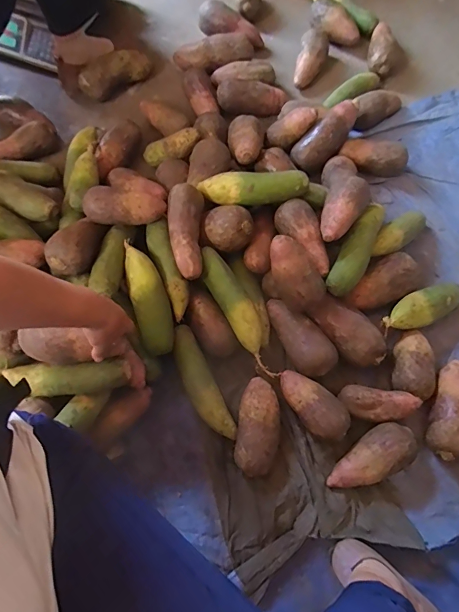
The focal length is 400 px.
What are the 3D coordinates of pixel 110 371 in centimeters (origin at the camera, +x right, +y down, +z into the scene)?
(-18.0, 9.8, 60.7)

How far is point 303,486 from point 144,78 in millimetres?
995

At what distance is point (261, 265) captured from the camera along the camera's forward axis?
0.75m

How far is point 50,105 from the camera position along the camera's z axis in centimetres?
100.5

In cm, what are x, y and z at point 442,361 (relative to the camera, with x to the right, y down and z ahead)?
(39.9, 10.3, 75.7)

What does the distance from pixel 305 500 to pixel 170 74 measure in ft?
3.31

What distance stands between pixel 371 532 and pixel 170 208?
634 mm

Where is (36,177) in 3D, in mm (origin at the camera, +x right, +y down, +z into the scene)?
(-417, -278, 872)

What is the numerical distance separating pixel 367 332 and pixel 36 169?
756 millimetres

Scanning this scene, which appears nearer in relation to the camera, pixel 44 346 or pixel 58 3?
pixel 44 346

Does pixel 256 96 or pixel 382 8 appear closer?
pixel 256 96

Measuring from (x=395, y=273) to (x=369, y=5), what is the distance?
873mm

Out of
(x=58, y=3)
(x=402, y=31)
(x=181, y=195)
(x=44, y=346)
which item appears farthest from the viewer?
(x=402, y=31)

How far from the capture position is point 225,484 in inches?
26.90

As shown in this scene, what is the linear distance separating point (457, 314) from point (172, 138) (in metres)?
0.67

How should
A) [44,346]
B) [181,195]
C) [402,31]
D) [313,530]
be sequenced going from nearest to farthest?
1. [44,346]
2. [313,530]
3. [181,195]
4. [402,31]

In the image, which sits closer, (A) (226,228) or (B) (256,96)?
(A) (226,228)

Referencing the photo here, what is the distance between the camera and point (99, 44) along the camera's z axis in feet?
3.15

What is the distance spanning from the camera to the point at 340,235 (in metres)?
0.71

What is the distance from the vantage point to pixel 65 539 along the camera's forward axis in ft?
1.06

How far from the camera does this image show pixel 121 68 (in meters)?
0.96

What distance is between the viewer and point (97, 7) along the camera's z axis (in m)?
0.86

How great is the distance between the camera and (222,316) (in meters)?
0.73
